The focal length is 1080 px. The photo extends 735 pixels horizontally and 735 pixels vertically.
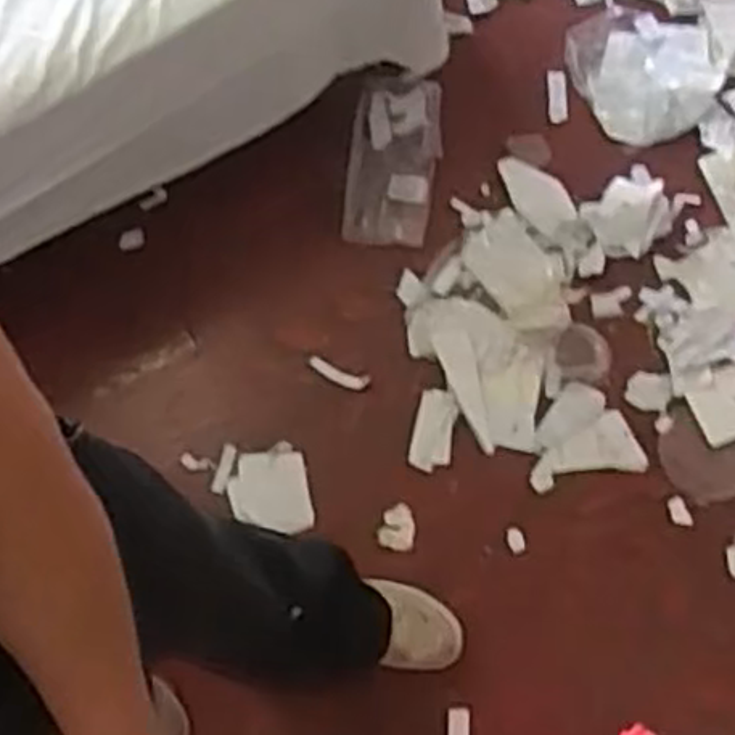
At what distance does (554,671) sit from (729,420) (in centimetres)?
43.3

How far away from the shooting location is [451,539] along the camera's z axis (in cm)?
153.1

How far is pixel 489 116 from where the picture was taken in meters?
1.683

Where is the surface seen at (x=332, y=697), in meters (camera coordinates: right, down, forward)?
(-0.049, 0.451, 1.506)

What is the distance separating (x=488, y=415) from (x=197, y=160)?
55.4 cm

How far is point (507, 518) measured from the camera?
1533 mm

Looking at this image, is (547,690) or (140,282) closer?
(547,690)

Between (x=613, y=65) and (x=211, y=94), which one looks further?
(x=613, y=65)

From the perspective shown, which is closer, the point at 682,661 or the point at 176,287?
the point at 682,661

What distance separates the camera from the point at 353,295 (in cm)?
162.8

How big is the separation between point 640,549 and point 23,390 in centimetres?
125.3

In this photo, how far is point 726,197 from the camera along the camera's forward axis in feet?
5.405

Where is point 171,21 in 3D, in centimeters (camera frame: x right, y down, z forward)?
(-23.4, -41.2, 127.5)

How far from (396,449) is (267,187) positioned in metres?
0.455

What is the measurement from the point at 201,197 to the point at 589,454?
2.311ft

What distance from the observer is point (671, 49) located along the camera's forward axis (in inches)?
66.76

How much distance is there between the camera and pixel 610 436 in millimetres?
1563

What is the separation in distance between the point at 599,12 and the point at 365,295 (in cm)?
60.6

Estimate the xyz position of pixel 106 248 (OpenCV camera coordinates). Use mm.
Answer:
(-404, -185, 1671)

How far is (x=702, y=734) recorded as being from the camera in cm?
145.7

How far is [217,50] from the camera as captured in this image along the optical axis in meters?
1.408
